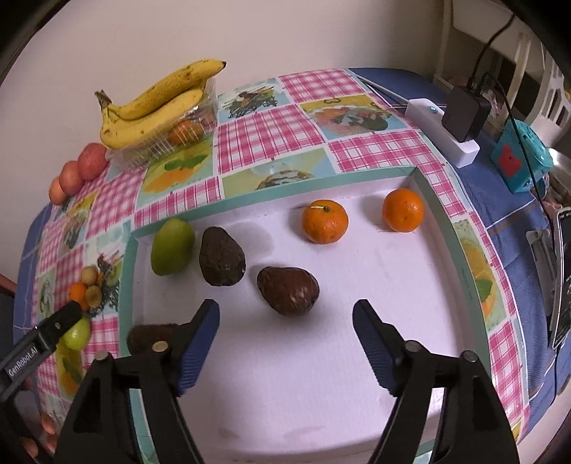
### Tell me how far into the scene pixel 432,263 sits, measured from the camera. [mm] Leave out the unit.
156

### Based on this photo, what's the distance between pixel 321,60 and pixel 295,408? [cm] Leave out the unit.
51.8

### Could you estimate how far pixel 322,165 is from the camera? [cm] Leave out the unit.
21.0

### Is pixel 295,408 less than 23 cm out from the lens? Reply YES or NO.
YES

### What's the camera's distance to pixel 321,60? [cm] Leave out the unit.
31.1

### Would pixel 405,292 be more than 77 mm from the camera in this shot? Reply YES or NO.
YES

